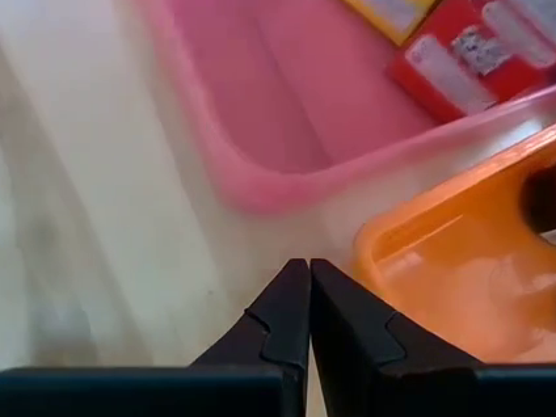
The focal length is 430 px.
- In this picture, how far from the camera is the spot at [331, 297]? Write numbers in words.
- Three inches
- depth from camera for the spot at [422, 264]
Write numbers in words.
- Six inches
- Please report the distance between the lens and the orange bin at [476, 270]. Write numbers in words.
- Seven inches
- Tell me whether the spot at [126, 266] is closer to the camera than the spot at [505, 294]. True or false?
- True
- Estimate the camera's range to the spot at [491, 102]. Write numbers in words.
- Six inches
- From this vantage point, how far off is the spot at [277, 239]? Write numbers in words.
- Six inches
